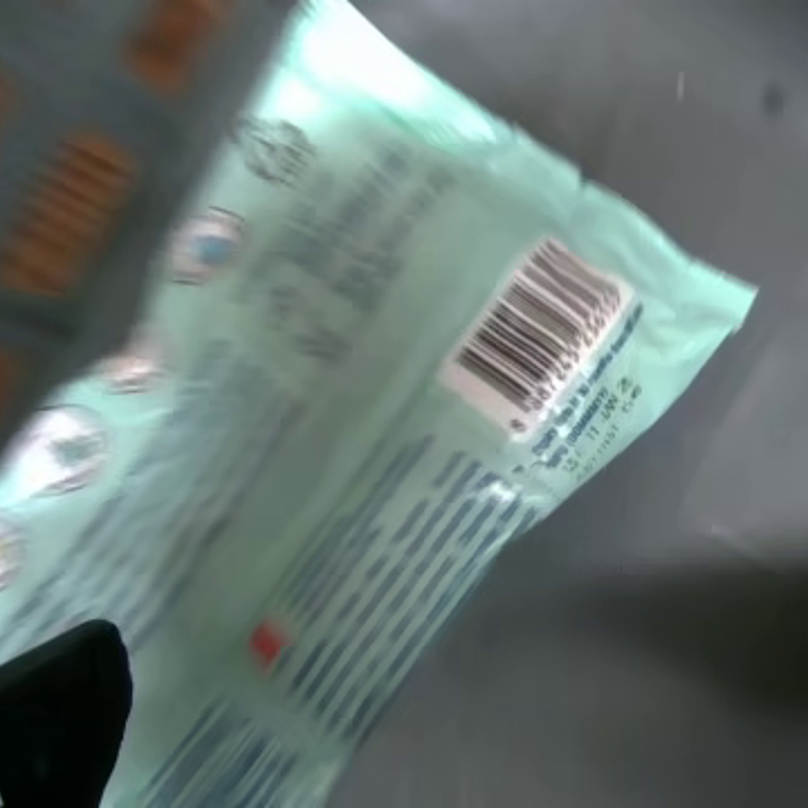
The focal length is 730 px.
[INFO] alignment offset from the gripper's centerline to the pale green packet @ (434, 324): Left 1 cm, then up 3 cm.
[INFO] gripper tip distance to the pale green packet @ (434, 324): 5 cm.
